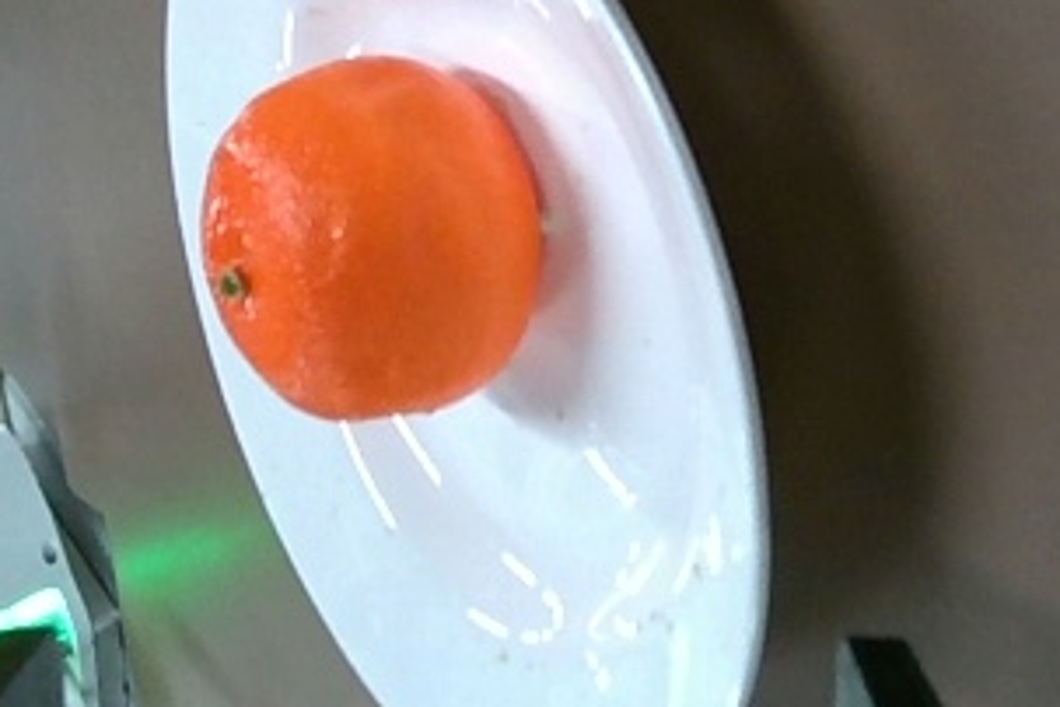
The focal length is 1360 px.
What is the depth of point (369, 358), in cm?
24.4
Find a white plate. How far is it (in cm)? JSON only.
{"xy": [530, 558], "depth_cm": 28.8}
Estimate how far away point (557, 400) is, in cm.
27.1
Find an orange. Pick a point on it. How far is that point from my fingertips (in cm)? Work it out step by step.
Where the fingertips would meet: pixel (461, 670), depth ≈ 16.4 cm
Orange: pixel (369, 204), depth ≈ 23.7 cm
Forward = object depth − fingertip depth = 23.7 − 16.4 = 7.3 cm
Right of the fingertips ≈ -2.1 cm
Down from the fingertips ≈ -5.5 cm
Distance = √(forward² + right² + down²) = √(7.3² + (-2.1)² + (-5.5)²) = 9.4 cm
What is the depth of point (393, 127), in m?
0.243
